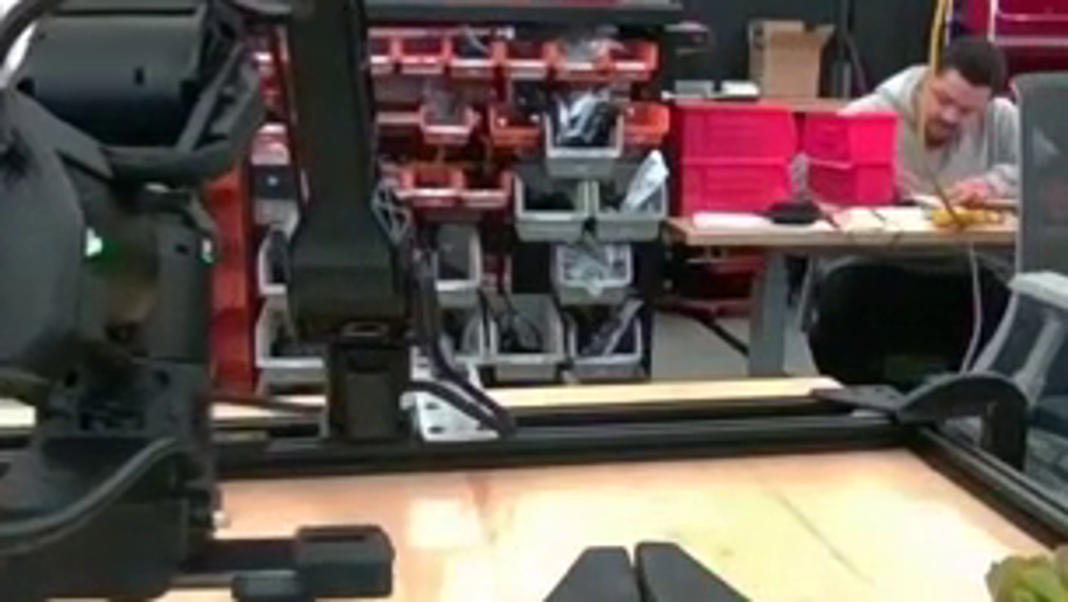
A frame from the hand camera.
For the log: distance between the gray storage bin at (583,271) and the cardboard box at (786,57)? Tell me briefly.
Looks like 1.831m.
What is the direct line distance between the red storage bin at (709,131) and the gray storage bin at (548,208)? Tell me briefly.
Estimated: 0.431m.
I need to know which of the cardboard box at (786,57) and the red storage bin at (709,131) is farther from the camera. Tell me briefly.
the cardboard box
